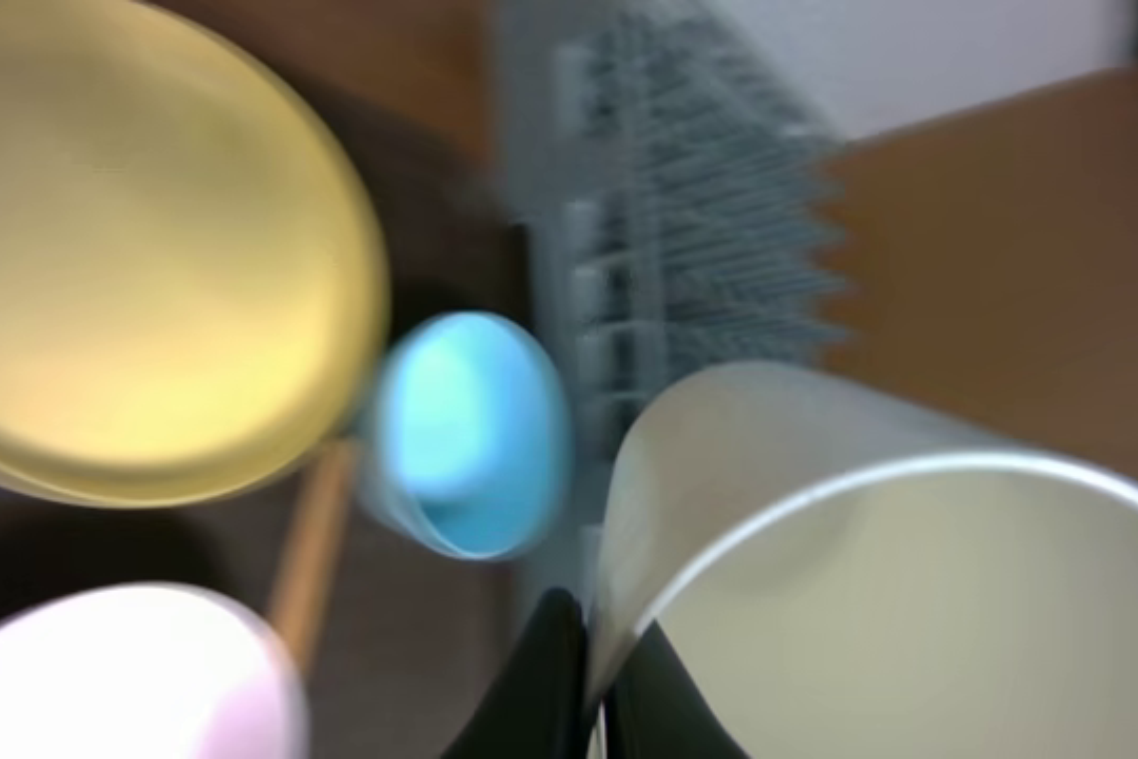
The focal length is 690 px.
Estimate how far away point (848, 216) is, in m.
0.88
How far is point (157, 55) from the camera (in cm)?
26.2
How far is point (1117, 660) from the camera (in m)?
0.11
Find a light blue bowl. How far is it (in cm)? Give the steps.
Pixel: (464, 473)
Edges: (456, 557), (483, 314)
Size in pixels = √((483 − 456)² + (557 − 314)²) = 244 px
Real size ≈ 12.2 cm
Depth = focal length × real size / size in pixels = 690 × 12.2 / 244 = 34.5 cm
